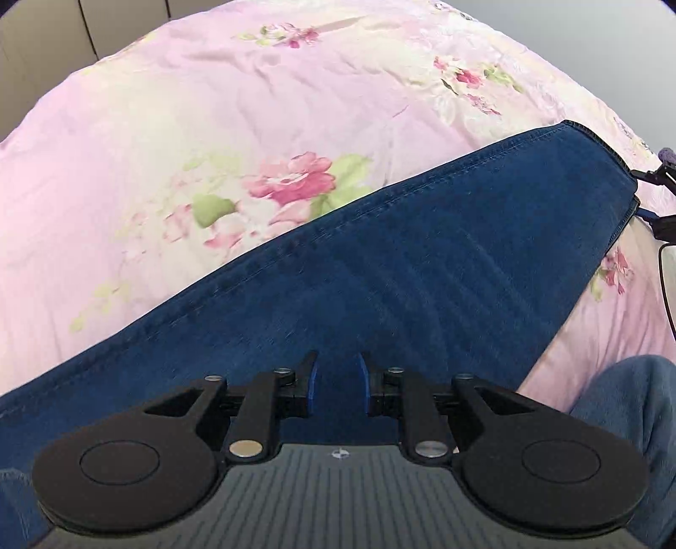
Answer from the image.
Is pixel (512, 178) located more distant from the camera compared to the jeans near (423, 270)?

yes

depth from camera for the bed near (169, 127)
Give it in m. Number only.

0.279

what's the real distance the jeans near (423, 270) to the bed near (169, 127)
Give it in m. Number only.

0.301

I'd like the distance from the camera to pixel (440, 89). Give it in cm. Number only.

35.1

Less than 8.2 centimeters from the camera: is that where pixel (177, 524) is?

yes

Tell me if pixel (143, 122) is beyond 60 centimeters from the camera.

no

